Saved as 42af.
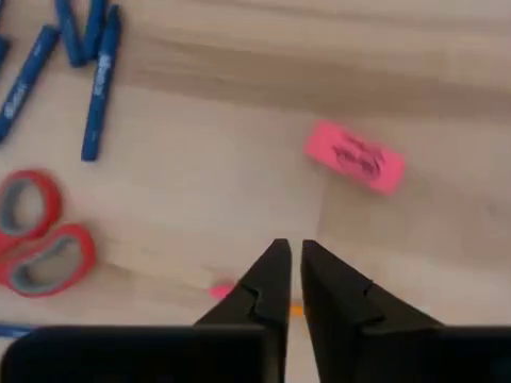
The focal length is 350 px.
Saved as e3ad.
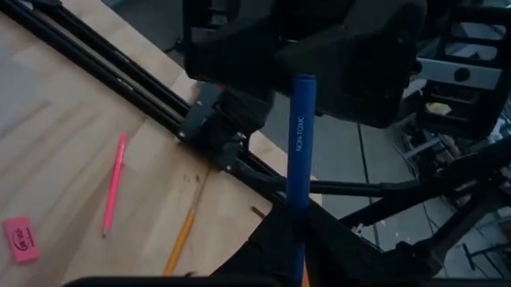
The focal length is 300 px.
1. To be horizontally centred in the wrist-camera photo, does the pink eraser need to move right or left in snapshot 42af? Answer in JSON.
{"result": "left"}
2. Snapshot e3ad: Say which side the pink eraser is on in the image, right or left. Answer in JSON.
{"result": "left"}
